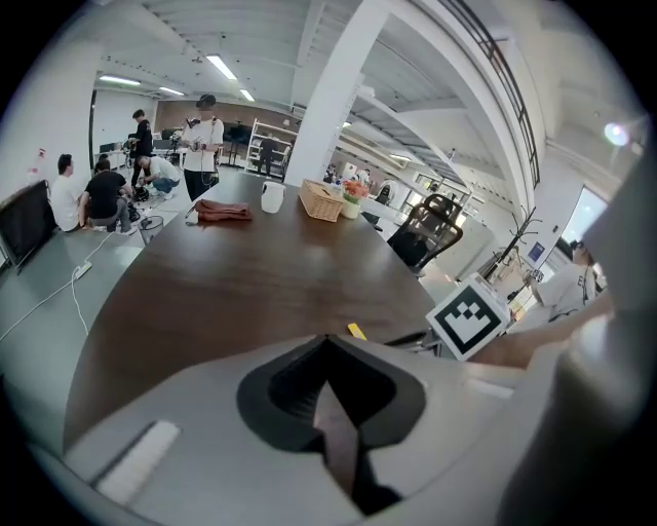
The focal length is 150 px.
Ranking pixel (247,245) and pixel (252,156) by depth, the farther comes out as pixel (252,156).
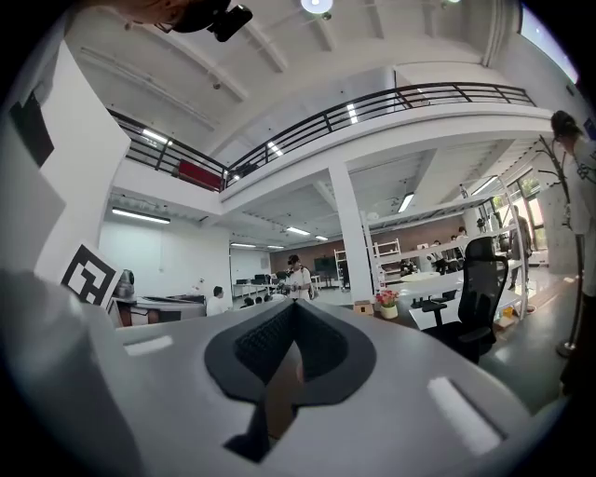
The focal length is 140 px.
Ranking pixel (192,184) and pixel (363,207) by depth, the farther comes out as pixel (363,207).
